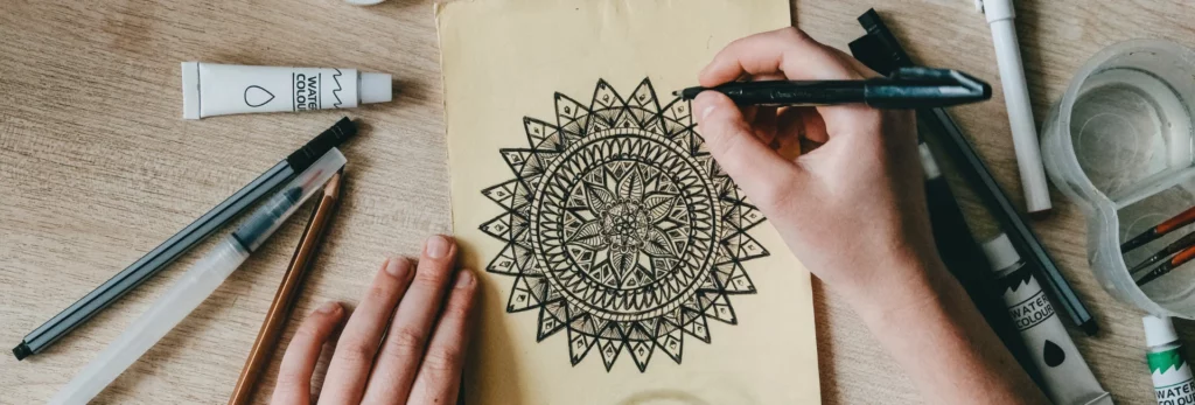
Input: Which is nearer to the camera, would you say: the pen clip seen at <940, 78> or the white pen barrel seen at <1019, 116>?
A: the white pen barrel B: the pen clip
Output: B
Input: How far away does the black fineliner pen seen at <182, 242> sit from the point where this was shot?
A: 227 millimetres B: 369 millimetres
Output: B
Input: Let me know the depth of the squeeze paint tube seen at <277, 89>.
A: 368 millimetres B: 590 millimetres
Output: A
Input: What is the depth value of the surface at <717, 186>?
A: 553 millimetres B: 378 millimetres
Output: B
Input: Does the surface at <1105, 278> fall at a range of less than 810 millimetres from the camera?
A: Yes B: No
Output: A
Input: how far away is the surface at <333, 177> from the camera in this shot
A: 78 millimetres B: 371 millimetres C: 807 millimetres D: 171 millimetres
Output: B
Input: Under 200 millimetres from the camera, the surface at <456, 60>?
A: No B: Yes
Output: A
